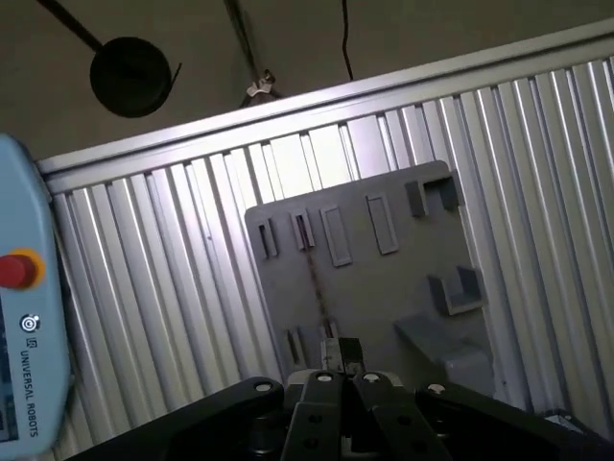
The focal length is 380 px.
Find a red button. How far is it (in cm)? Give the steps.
Location: (17, 269)
Opposite edges: (18, 254), (18, 288)
Apparent span = 288 − 254 = 34 px
Actual span ≈ 2.9 cm
Distance from the camera = focal length × actual span ÷ apparent span = 380 × 2.9 ÷ 34 = 32.4 cm
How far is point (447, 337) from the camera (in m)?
0.289
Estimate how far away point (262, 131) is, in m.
0.372
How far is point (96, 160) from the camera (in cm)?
36.7
